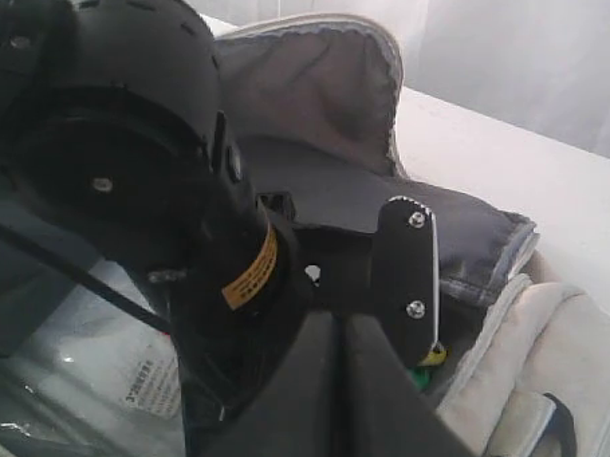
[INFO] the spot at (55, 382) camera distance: 36.7 centimeters
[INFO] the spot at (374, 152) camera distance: 57.7 centimeters
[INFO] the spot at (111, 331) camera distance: 39.1 centimeters
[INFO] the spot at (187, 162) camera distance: 20.5 centimeters
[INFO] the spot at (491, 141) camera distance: 71.1 centimeters
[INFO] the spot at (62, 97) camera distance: 18.9 centimeters
